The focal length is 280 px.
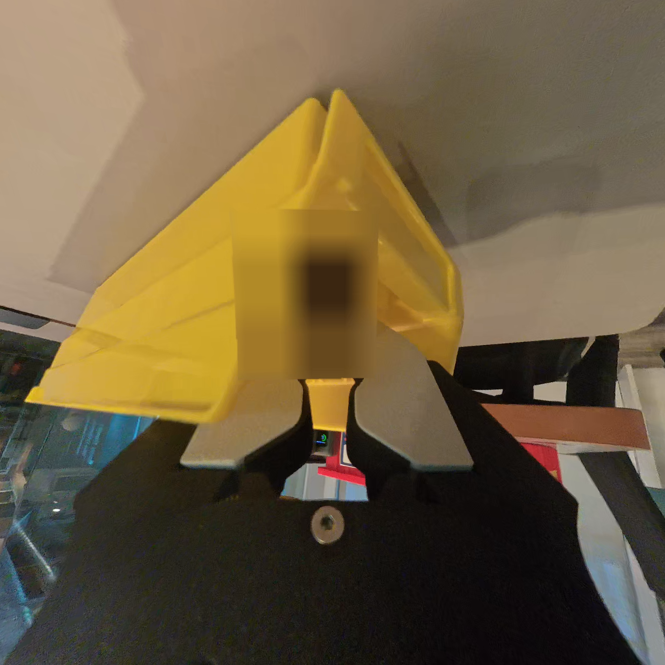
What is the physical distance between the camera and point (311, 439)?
0.262 ft

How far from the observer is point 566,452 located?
0.452 m

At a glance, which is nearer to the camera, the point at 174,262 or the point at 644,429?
the point at 174,262

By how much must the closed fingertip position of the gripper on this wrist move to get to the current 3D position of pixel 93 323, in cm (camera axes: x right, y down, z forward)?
(-15.5, 0.3, 3.9)

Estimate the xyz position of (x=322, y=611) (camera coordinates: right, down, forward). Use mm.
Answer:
(-1, 40, 40)

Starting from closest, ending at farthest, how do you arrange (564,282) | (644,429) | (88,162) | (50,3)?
(50,3)
(88,162)
(564,282)
(644,429)

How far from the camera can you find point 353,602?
1.60 inches

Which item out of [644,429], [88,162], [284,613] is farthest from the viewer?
[644,429]

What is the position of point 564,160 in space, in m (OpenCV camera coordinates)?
(0.086, -0.064, 0.104)

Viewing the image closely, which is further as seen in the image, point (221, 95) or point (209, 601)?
point (221, 95)

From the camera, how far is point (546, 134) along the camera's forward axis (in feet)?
0.315

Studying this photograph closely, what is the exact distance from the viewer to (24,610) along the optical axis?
293.0cm

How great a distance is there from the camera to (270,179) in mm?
81

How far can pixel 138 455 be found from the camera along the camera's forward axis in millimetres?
64

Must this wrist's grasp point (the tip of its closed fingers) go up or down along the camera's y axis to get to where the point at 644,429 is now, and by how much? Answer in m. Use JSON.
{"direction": "down", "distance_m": 0.090}

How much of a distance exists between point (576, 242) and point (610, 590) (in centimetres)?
386.3

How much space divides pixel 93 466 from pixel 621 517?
549.1 cm

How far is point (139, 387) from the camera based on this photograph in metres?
0.088

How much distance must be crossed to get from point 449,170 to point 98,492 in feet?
0.481

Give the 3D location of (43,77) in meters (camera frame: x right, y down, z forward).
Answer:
(-0.096, -0.085, 0.093)

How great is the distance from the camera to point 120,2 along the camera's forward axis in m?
0.074

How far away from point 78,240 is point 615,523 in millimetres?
3886

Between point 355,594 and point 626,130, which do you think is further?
point 626,130

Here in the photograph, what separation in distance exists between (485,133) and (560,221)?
2.63 inches

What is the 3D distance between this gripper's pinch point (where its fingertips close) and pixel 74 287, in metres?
0.267

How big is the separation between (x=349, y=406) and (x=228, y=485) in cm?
3.5

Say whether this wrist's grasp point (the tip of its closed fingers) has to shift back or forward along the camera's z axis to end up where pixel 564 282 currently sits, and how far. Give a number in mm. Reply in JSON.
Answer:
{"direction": "forward", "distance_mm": 36}
